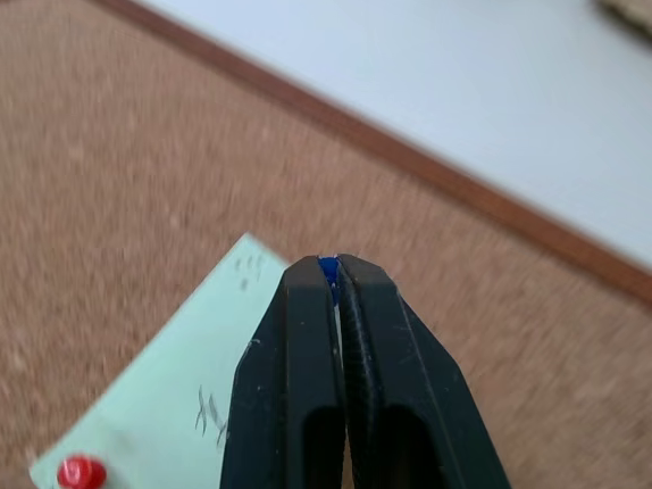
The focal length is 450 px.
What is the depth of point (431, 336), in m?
0.071
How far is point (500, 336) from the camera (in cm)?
13.3
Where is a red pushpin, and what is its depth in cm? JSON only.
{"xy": [82, 474], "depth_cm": 9.8}
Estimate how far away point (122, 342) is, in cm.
12.2
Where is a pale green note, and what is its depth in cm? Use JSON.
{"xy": [158, 446], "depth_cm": 10.6}
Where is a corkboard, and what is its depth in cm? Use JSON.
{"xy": [100, 164], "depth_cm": 16.6}
